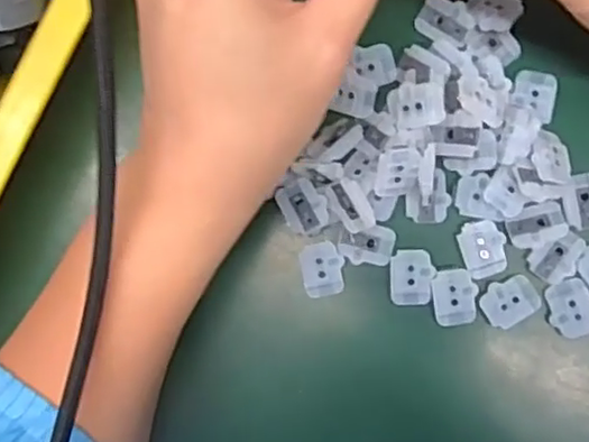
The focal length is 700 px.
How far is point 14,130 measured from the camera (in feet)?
0.849

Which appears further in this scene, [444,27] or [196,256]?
[444,27]

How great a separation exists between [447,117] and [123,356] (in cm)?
14.4

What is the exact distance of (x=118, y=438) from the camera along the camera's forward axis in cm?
23.6

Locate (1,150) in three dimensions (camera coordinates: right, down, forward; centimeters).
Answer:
(-10.8, -2.6, 25.9)

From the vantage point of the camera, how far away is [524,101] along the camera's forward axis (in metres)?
0.272

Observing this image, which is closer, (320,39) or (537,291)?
(320,39)

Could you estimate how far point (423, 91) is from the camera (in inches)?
10.26

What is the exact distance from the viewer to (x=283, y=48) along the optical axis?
0.686 ft

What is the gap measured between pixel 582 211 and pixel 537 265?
0.027m

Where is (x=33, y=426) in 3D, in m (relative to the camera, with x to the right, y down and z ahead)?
(-0.083, 0.066, 0.224)

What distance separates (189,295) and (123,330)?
0.024 m

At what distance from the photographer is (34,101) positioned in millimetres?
258

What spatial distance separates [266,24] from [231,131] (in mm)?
33

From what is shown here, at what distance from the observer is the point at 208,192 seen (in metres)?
0.218

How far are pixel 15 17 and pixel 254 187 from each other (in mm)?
112

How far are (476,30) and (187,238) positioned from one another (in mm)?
140

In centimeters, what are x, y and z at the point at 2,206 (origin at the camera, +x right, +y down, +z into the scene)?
(-10.8, -0.5, 26.0)

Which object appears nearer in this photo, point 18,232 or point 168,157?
point 168,157

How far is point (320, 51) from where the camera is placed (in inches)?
8.45

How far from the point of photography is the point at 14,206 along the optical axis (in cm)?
26.2
